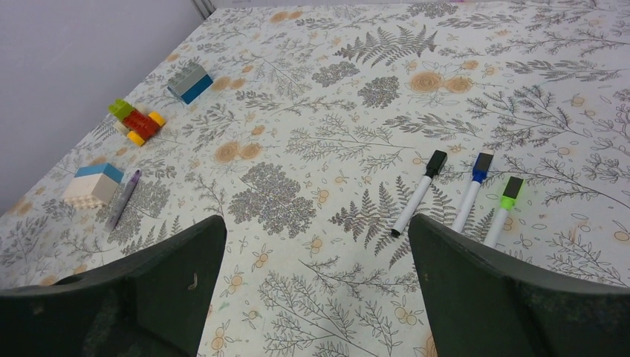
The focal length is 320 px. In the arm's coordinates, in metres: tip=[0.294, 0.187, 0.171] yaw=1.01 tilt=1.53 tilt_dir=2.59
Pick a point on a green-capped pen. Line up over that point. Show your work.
Green-capped pen: at (504, 210)
Where the gripper would land: (381, 315)
Error right in the image ≈ 0.119 m
Error up in the image ≈ 0.075 m
Image right, in the arm's axes = (cos(yaw), sin(yaw)) = (cos(1.01), sin(1.01)) = (0.532, 0.847)
Image up, in the arm's axes = (-sin(yaw), cos(yaw)) = (-0.847, 0.532)
Move = error right × image right + error up × image up = 0.119 × (0.532, 0.847) + 0.075 × (-0.847, 0.532) = (0.000, 0.141) m
New position = tip + move = (0.294, 0.187) + (0.000, 0.141) = (0.294, 0.328) m
Distance to move = √(0.000² + 0.141²) = 0.141 m
Lined up before moving (within 0.02 m)? 0.141 ≥ 0.02, so no
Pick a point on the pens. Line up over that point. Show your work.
Pens: at (469, 195)
Where the gripper would land: (381, 315)
Error right in the image ≈ 0.097 m
Error up in the image ≈ 0.099 m
Image right, in the arm's axes = (cos(yaw), sin(yaw)) = (cos(1.01), sin(1.01)) = (0.532, 0.847)
Image up, in the arm's axes = (-sin(yaw), cos(yaw)) = (-0.847, 0.532)
Move = error right × image right + error up × image up = 0.097 × (0.532, 0.847) + 0.099 × (-0.847, 0.532) = (-0.032, 0.135) m
New position = tip + move = (0.294, 0.187) + (-0.032, 0.135) = (0.262, 0.322) m
Distance to move = √((-0.032)² + 0.135²) = 0.139 m
Lined up before moving (within 0.02 m)? 0.139 ≥ 0.02, so no
